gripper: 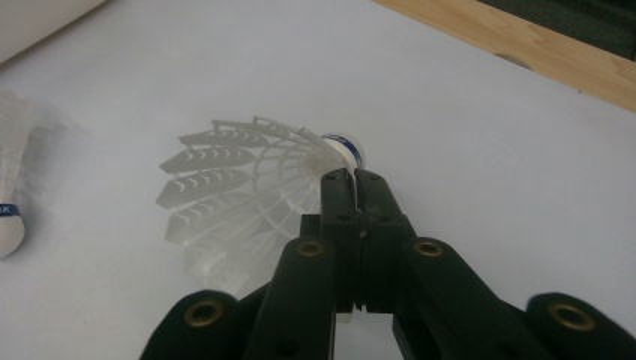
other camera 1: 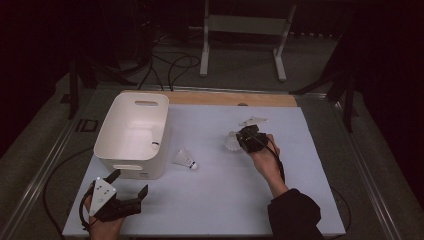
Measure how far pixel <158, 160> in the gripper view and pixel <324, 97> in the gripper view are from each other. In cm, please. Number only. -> 11.7
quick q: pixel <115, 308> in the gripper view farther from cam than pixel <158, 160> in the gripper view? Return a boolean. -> false
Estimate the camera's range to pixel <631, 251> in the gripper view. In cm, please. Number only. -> 19.7
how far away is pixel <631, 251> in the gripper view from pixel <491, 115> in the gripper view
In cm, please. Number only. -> 11.8
